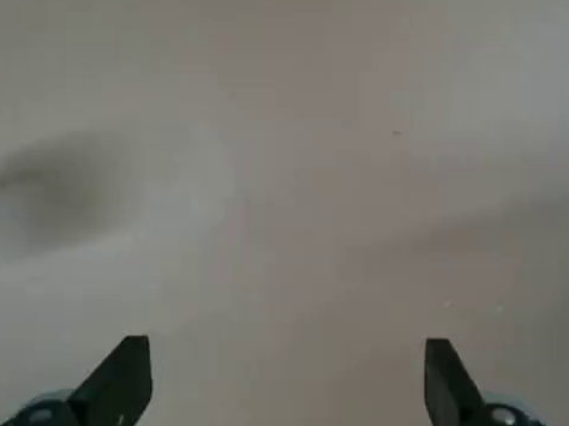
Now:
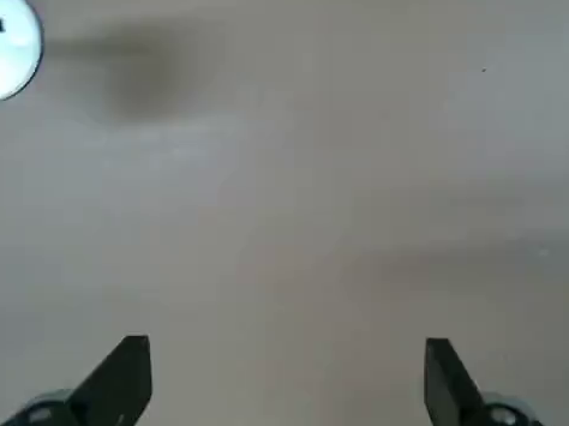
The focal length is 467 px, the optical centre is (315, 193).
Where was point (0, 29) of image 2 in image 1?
out of view
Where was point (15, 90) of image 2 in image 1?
out of view
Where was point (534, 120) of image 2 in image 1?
[463, 169]
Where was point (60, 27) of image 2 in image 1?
out of view
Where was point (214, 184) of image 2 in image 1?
[146, 297]
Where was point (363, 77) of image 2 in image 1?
[277, 159]
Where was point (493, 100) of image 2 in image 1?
[416, 156]
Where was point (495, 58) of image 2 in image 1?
[409, 113]
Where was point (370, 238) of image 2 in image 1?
[317, 323]
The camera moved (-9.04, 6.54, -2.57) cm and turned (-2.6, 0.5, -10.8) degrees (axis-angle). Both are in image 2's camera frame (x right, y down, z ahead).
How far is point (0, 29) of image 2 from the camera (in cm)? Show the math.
In image 1: out of view, so can't triangulate
Depth by eye ≈ 50.9 cm
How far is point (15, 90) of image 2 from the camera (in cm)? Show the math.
In image 1: out of view, so can't triangulate
Depth by eye ≈ 53.2 cm
